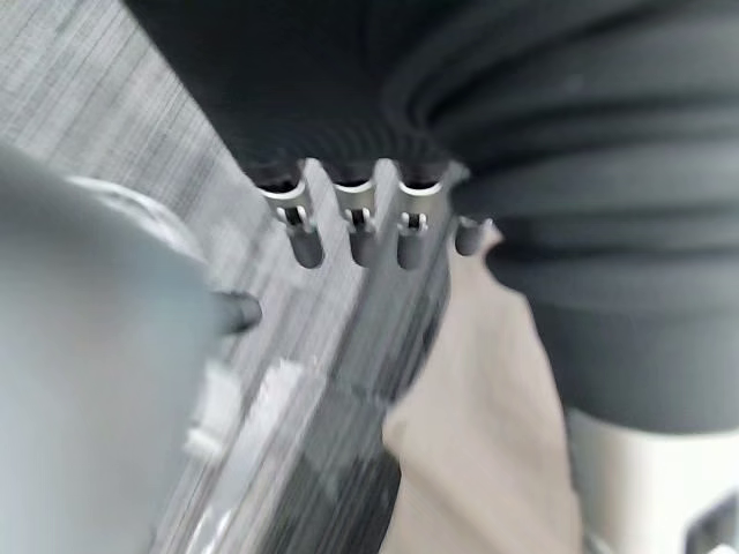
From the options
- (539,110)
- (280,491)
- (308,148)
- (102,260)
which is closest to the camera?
(539,110)

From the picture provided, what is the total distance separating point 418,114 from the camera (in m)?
0.07

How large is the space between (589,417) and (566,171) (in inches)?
1.88

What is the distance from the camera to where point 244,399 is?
51.1 centimetres

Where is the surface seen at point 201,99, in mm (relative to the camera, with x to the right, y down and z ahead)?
(-38, -41, 76)

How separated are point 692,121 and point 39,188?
0.549 feet

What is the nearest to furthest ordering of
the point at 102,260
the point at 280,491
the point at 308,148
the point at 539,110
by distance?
the point at 539,110 → the point at 308,148 → the point at 102,260 → the point at 280,491

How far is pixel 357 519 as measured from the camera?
1.813ft

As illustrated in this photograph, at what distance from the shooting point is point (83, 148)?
469mm

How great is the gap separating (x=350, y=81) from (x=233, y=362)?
514 millimetres

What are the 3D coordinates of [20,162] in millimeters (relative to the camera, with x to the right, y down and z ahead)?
(-122, -43, 118)

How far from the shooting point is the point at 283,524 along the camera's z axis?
0.52 meters

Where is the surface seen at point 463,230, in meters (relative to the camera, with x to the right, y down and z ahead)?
(0.036, -0.025, 0.150)

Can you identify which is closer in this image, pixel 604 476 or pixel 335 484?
pixel 604 476

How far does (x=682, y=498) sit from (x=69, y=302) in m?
0.16

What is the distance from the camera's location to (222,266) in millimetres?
520

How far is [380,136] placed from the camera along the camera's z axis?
0.08m

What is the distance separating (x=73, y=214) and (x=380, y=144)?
0.364 feet

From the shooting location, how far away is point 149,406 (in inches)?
5.00

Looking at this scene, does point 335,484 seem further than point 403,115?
Yes

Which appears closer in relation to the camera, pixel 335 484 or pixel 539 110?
pixel 539 110

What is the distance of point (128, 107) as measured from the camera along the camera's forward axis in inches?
19.46

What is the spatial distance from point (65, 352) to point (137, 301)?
3.0 centimetres
